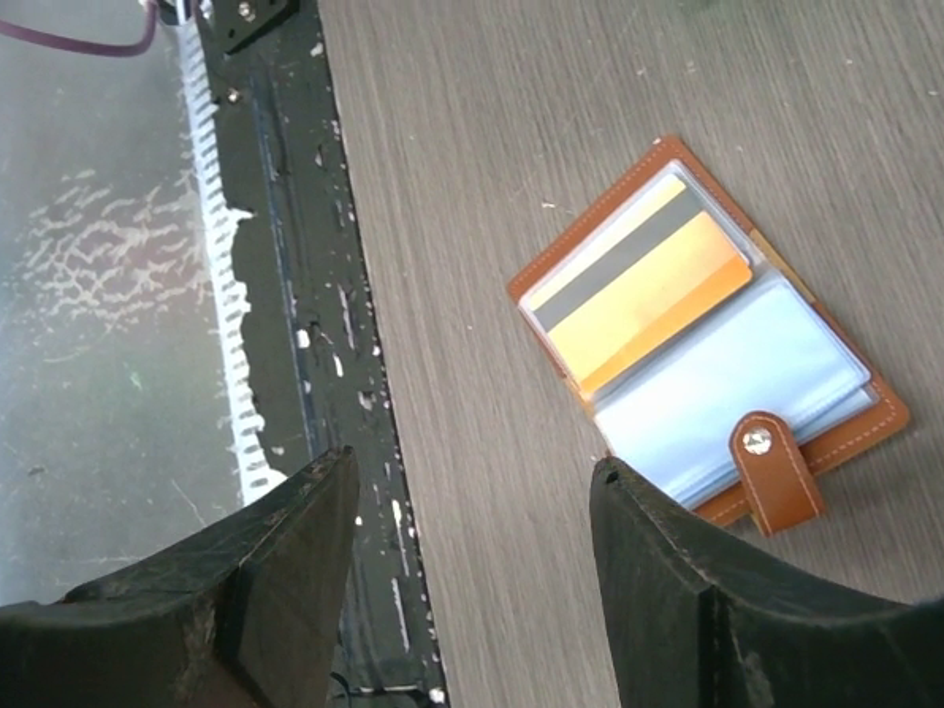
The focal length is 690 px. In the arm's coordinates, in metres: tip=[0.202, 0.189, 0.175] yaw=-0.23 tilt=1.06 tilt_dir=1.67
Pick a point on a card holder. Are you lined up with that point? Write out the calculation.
Card holder: at (737, 399)
Going straight down, the gripper lands at: (667, 464)
Offset right in the picture ≈ 0.033 m
Offset up in the picture ≈ 0.024 m
Picture right, in the arm's axes = (cos(yaw), sin(yaw)) = (cos(-0.23), sin(-0.23)) = (0.974, -0.228)
Picture up, in the arm's axes = (-sin(yaw), cos(yaw)) = (0.228, 0.974)
Move = offset right × picture right + offset up × picture up = 0.033 × (0.974, -0.228) + 0.024 × (0.228, 0.974) = (0.038, 0.016) m
Goal = tip + move = (0.202, 0.189) + (0.038, 0.016) = (0.240, 0.205) m
Distance to move = √(0.038² + 0.016²) = 0.041 m
Lined up (within 0.02 m)? 0.041 ≥ 0.02, so no
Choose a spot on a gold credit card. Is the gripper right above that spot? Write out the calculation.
Gold credit card: at (658, 268)
Going straight down, the gripper lands at: (667, 464)
Offset right in the picture ≈ 0.002 m
Offset up in the picture ≈ 0.083 m
Picture right, in the arm's axes = (cos(yaw), sin(yaw)) = (cos(-0.23), sin(-0.23)) = (0.974, -0.228)
Picture up, in the arm's axes = (-sin(yaw), cos(yaw)) = (0.228, 0.974)
Move = offset right × picture right + offset up × picture up = 0.002 × (0.974, -0.228) + 0.083 × (0.228, 0.974) = (0.021, 0.080) m
Goal = tip + move = (0.202, 0.189) + (0.021, 0.080) = (0.223, 0.269) m
Distance to move = √(0.021² + 0.080²) = 0.083 m
Lined up (within 0.02 m)? 0.083 ≥ 0.02, so no
